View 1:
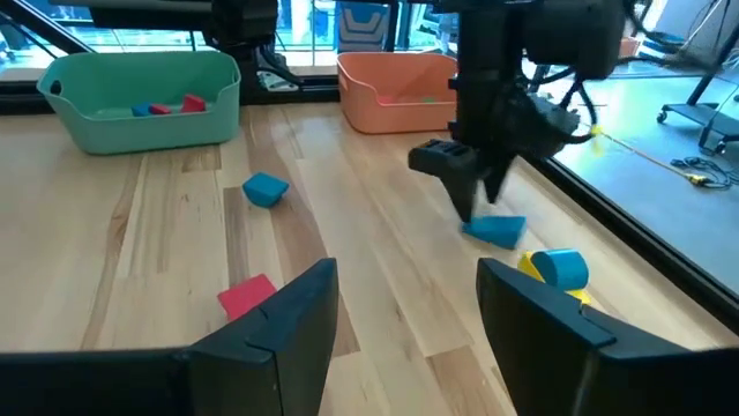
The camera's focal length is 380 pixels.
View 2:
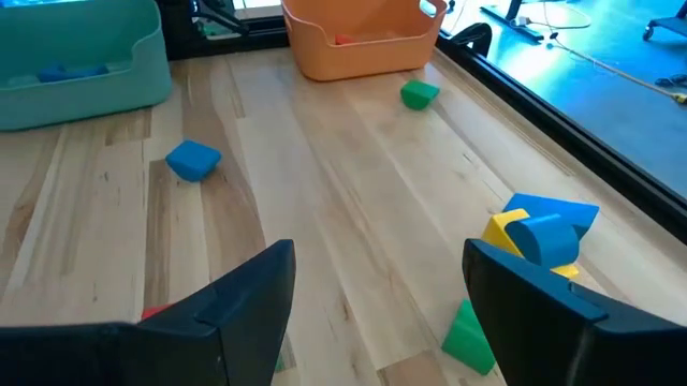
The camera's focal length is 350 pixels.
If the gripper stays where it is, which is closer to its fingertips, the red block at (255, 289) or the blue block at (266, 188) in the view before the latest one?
the red block
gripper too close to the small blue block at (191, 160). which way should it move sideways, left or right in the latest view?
right
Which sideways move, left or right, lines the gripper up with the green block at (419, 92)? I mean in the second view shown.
right
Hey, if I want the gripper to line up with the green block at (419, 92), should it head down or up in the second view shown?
up
